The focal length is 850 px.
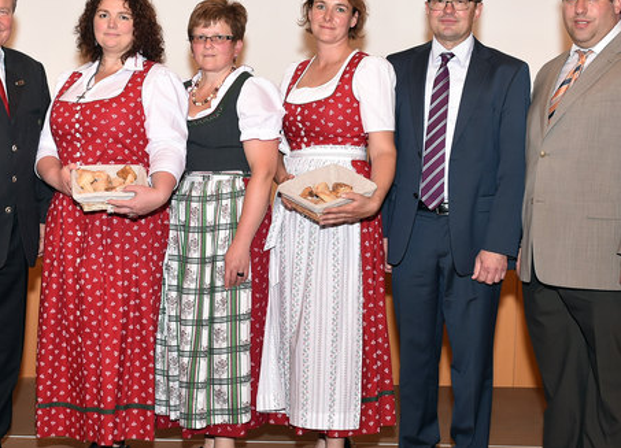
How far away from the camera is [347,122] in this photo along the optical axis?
10.1 ft

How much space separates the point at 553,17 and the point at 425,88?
2210 millimetres

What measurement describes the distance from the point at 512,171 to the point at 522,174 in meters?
0.04

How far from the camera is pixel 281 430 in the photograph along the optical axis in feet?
13.8

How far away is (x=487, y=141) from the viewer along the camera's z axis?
318cm

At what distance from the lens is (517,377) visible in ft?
17.1

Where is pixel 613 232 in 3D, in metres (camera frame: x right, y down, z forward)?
(1.04, 0.03, 2.99)

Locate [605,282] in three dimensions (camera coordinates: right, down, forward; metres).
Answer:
(1.01, 0.20, 3.00)

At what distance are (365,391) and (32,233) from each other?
1.45 meters

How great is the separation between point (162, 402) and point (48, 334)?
493 millimetres

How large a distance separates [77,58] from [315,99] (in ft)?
7.83

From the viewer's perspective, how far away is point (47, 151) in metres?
3.24

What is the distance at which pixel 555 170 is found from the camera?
3032 mm

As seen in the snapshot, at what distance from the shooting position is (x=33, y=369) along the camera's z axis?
5038mm

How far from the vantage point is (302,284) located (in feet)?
10.1

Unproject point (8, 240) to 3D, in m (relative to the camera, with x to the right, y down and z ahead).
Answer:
(-1.17, 0.06, 3.26)

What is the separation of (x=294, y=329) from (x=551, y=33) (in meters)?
2.94

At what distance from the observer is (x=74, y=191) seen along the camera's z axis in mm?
2838
